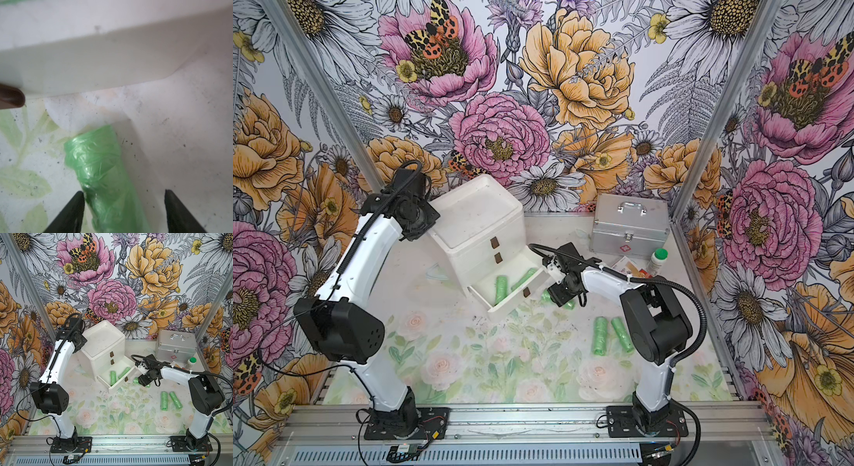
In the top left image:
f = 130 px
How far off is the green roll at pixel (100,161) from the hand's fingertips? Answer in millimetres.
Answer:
30 millimetres
